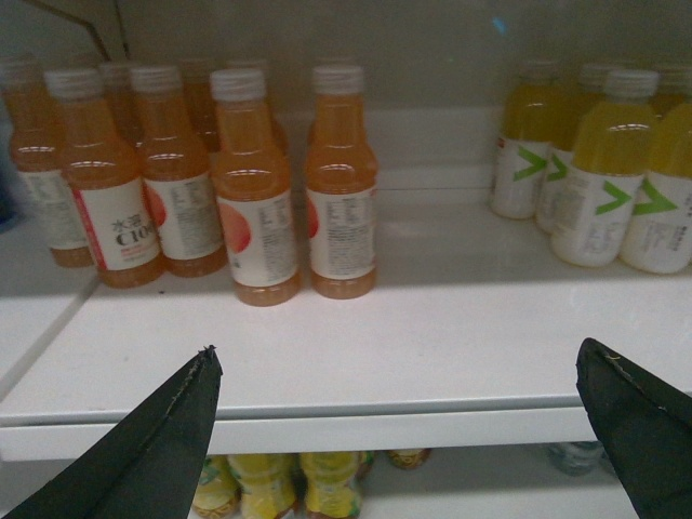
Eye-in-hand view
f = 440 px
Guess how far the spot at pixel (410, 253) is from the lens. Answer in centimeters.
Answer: approximately 47.9 centimeters
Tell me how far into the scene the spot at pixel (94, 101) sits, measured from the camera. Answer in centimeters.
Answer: approximately 35.1 centimeters
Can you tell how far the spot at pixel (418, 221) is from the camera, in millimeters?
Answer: approximately 545 millimeters
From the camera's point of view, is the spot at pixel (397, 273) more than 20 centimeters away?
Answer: yes
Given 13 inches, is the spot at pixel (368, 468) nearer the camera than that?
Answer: no
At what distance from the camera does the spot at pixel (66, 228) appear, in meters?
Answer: approximately 0.426 meters
